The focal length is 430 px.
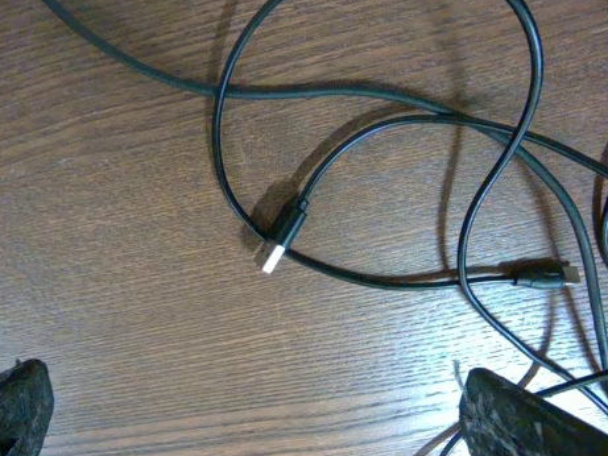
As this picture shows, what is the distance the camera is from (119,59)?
0.17 m

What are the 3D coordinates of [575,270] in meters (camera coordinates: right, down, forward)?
(0.121, 0.019, 0.204)

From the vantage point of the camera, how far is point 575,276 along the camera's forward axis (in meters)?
0.20

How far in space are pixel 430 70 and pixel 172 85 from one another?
109 mm

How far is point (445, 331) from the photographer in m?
0.21

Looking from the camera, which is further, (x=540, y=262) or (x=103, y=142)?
(x=540, y=262)

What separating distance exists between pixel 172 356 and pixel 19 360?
3.10 inches

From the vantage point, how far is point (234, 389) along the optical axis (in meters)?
0.21

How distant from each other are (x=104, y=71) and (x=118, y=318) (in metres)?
0.11

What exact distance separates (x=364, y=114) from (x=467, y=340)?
0.381 ft

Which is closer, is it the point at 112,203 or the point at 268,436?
the point at 112,203

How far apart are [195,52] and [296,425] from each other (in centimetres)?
18.2

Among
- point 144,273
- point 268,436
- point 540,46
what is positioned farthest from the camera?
point 268,436

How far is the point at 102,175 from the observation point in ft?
0.61

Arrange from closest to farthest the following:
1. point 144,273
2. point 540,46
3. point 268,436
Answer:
point 540,46, point 144,273, point 268,436

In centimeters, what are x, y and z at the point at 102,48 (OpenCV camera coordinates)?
(-8.5, -7.6, 17.2)

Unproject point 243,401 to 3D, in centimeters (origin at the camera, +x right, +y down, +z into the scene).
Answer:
(-3.0, 8.6, 21.0)

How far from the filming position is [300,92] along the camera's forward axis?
0.18 m

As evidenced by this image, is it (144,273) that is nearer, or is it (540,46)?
(540,46)

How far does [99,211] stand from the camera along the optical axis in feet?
0.62

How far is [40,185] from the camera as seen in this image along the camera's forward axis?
18.4 centimetres

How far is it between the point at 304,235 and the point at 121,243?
84 mm

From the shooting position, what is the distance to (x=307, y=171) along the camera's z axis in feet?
0.62
